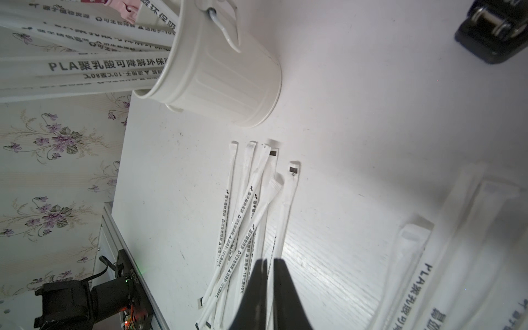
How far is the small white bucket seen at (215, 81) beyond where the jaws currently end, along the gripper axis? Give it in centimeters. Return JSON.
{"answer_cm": 9.8}
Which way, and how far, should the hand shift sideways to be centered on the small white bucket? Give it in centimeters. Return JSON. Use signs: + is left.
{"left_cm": 4.2}
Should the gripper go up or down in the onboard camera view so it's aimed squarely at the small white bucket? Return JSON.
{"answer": "up"}
